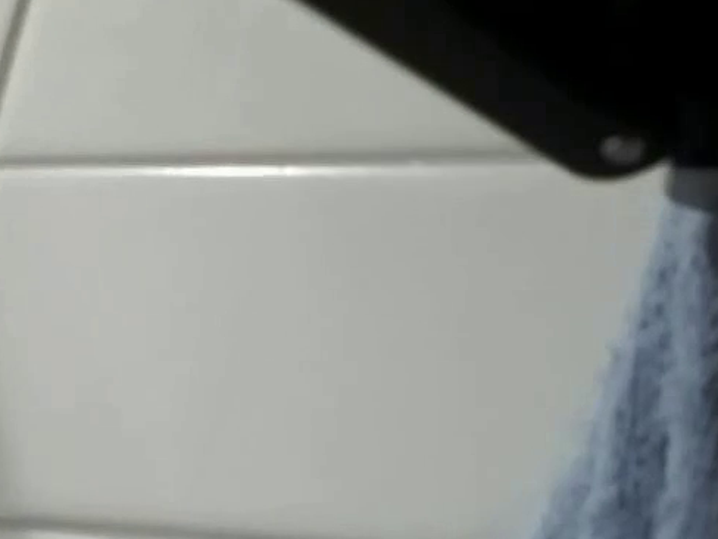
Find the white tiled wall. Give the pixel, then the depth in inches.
(222, 349), 8.3 inches
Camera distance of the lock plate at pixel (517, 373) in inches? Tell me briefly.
I can't spot any lock plate.
